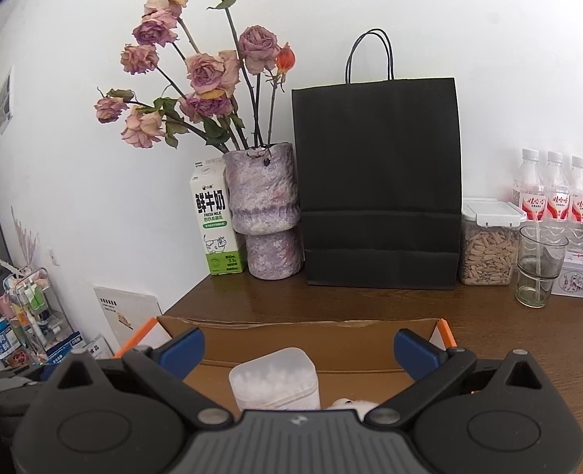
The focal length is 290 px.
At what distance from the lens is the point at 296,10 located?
0.45 m

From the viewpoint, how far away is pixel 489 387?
0.06 m

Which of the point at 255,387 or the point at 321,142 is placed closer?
the point at 255,387

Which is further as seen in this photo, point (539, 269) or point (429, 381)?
point (539, 269)

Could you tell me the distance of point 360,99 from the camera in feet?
1.30

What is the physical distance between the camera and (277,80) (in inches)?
12.48

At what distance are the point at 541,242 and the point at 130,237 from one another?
1.03 m

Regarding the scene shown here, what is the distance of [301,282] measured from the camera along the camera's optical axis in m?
0.53

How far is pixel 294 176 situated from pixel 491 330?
0.41m

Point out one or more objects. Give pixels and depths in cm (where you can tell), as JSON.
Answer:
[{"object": "glass", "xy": [538, 264]}, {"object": "black paper bag", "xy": [380, 182], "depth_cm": 42.1}, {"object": "milk carton", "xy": [217, 220], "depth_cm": 56.5}]

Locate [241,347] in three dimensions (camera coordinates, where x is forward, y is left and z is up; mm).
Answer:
(315, 58, -126)

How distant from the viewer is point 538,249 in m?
0.33

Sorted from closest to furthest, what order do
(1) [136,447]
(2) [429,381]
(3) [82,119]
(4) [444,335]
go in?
(1) [136,447], (2) [429,381], (4) [444,335], (3) [82,119]

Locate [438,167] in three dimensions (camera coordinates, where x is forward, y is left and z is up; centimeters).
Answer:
(37.3, -20.9, 10.4)

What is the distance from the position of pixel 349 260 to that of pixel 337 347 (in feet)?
0.68

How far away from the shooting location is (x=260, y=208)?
48.7 centimetres

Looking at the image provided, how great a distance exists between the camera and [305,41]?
472 mm

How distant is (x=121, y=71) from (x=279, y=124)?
0.54 metres
